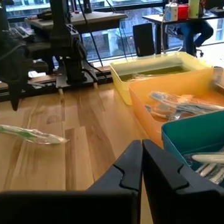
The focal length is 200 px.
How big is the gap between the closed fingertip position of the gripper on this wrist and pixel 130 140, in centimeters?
29.1

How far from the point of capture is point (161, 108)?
44.9 centimetres

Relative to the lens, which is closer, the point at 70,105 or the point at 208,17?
the point at 70,105

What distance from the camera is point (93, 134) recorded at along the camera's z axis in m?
0.426

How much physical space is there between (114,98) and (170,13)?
1900 millimetres

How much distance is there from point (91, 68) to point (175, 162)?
637mm

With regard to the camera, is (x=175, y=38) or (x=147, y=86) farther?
(x=175, y=38)

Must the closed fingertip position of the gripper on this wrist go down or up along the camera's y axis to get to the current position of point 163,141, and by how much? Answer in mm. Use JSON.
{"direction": "down", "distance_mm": 27}

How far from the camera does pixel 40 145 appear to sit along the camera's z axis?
416 millimetres

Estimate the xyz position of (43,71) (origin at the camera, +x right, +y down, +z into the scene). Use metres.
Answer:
(-0.141, -0.084, 0.427)

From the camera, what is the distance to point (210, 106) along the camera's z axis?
15.93 inches

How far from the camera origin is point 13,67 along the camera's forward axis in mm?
344

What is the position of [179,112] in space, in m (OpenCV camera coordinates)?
(0.144, 0.001, 0.419)

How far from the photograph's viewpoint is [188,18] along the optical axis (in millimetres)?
2074

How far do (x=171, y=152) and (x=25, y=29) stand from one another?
1.199m

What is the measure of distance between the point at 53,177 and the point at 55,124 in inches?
6.51

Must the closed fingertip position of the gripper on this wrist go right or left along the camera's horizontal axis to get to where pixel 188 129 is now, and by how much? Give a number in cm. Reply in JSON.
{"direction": "right", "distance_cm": 10.8}

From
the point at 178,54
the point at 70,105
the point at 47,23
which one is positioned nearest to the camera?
the point at 70,105

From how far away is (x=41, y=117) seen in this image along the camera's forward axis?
51.3 centimetres

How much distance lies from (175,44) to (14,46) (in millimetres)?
3359

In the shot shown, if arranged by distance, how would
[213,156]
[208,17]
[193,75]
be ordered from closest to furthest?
[213,156]
[193,75]
[208,17]

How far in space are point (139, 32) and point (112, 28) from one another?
226.7cm

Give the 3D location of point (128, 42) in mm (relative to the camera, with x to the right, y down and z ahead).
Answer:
(289, -1193, 3454)

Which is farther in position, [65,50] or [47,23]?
[47,23]

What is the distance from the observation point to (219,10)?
225.6cm

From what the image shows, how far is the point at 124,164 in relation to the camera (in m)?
0.074

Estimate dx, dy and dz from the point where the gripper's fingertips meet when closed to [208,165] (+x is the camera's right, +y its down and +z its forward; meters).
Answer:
(0.127, 0.062, 0.183)
